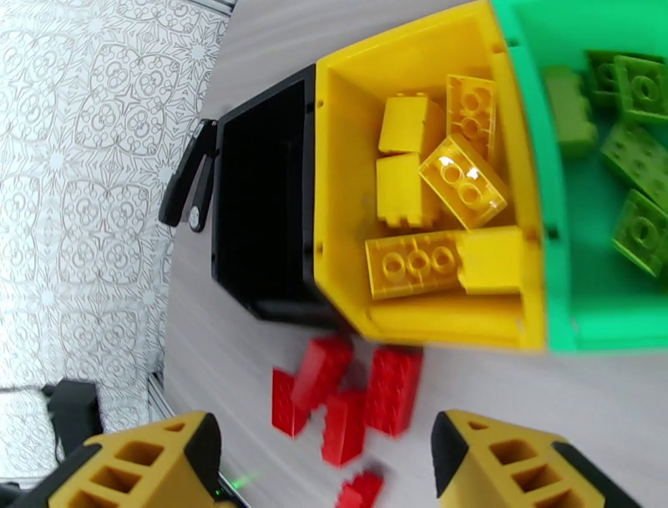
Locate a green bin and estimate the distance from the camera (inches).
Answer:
[554, 276], 4.4 inches
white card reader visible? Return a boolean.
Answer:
false
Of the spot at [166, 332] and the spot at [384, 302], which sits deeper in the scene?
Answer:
spot at [166, 332]
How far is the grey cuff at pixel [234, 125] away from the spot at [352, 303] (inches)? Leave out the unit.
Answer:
not in view
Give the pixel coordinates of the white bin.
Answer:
not in frame
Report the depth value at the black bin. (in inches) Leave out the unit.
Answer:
12.0
